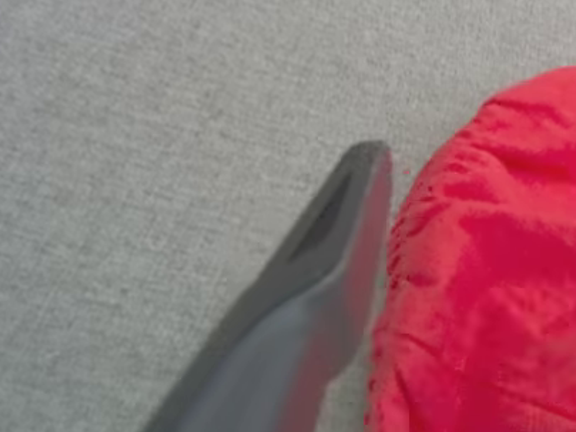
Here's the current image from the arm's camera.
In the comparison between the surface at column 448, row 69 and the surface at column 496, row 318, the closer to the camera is the surface at column 496, row 318.
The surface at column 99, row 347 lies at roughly 18 centimeters from the camera.
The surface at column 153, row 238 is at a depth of 19 centimeters.
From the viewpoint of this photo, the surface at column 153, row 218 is 19 centimeters away.
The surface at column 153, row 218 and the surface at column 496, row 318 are 9 centimeters apart.
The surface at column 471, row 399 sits 15 centimeters from the camera.
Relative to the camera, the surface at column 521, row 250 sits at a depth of 16 centimeters.
